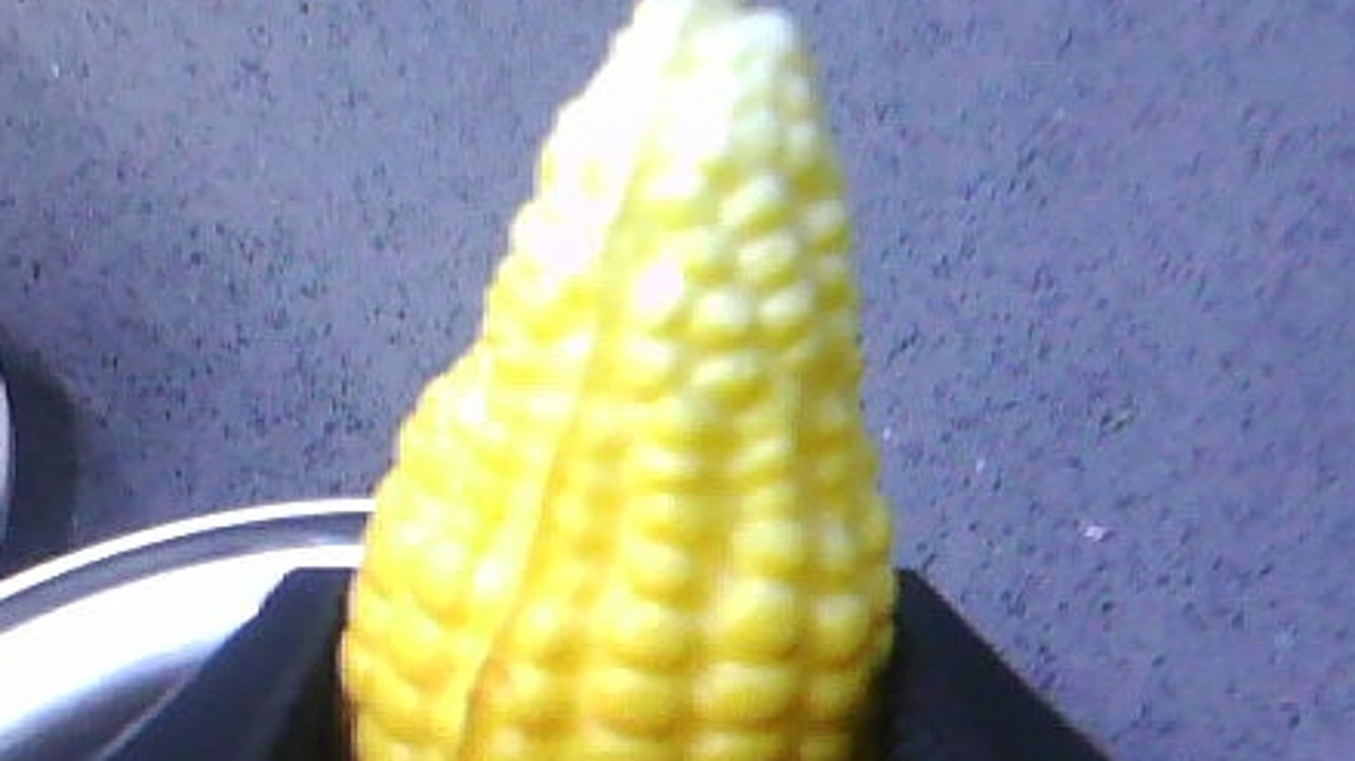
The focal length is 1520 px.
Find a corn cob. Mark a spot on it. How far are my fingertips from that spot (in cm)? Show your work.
Where the fingertips would meet: at (606, 681), depth ≈ 12.0 cm
Corn cob: at (620, 633), depth ≈ 9.0 cm
Forward = object depth - fingertip depth = 9.0 - 12.0 = -3.0 cm
Right of the fingertips ≈ 0.1 cm
Down from the fingertips ≈ -1.0 cm
Straight-line distance = √(forward² + right² + down²) = √((-3.0)² + 0.1² + (-1.0)²) = 3.2 cm
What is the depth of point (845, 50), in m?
0.456
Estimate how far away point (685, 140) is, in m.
0.094
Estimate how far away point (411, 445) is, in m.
0.103
